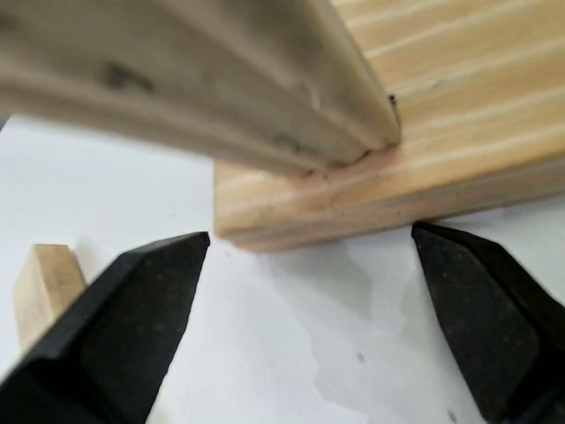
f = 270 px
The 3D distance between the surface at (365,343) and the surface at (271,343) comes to 37 mm.
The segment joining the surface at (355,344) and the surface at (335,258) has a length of 32 mm.
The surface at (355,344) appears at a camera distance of 96 mm.
